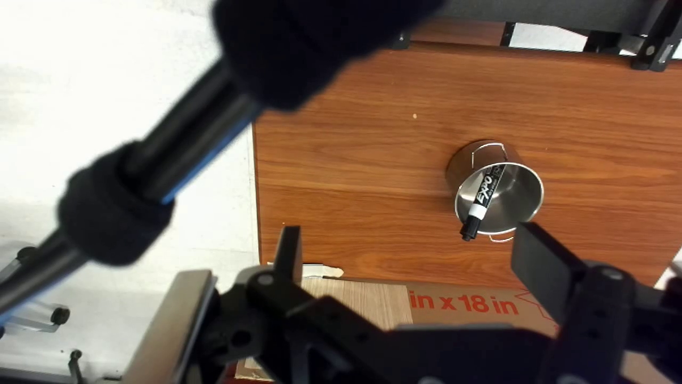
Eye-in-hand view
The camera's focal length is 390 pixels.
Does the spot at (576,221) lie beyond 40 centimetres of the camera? yes
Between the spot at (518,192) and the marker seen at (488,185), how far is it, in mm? 56
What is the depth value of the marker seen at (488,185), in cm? 46.0
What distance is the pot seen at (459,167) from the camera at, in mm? 465
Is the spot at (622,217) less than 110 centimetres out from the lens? yes
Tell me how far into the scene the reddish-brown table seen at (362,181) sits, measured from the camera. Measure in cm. 51.9
